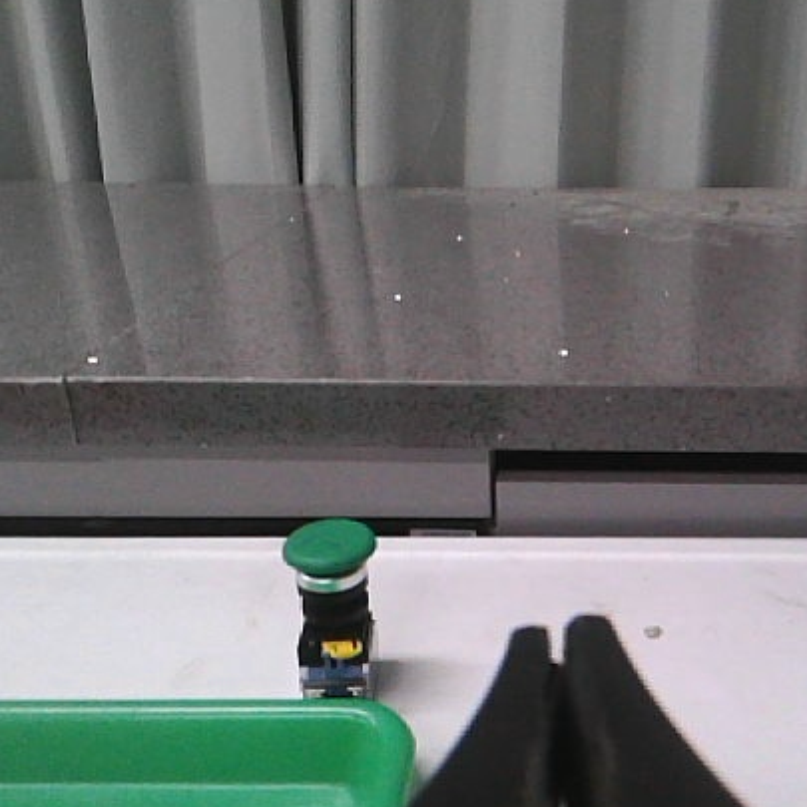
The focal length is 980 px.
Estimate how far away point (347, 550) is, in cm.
40.2
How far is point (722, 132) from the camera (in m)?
1.093
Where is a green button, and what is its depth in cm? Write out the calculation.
Pixel: (329, 548)
Endpoints: (283, 547), (375, 547)
Size in pixels = 375 − 283 = 92 px
Physical size ≈ 3.7 cm
Depth = focal length × physical size ÷ size in pixels = 980 × 3.7 ÷ 92 = 39.4 cm
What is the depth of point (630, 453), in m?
0.576
